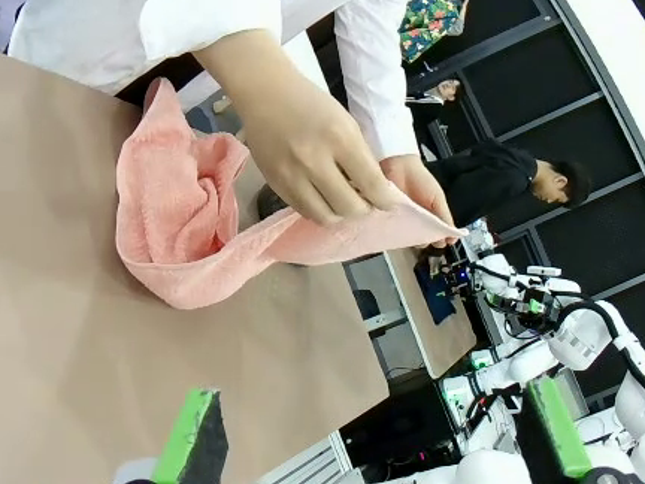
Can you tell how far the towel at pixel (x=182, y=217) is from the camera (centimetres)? approx. 75.8 centimetres
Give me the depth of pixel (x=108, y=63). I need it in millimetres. approx. 718 millimetres
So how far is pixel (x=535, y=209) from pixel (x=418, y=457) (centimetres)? approx. 309.8 centimetres
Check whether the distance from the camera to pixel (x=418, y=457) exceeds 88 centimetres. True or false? true
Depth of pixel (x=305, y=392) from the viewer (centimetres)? approx. 92.2 centimetres
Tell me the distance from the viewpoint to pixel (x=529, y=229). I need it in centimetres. approx. 456.3 centimetres
